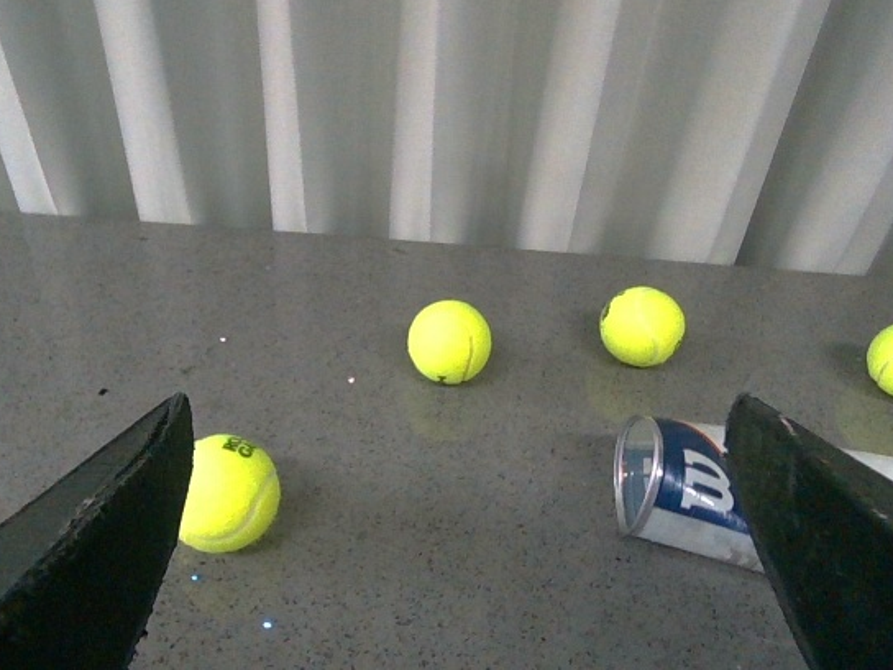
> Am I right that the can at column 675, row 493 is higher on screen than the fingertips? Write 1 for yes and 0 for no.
0
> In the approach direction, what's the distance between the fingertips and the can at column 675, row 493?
183 mm
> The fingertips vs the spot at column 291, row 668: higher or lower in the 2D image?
higher
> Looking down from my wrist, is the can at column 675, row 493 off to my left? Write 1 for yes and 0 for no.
0
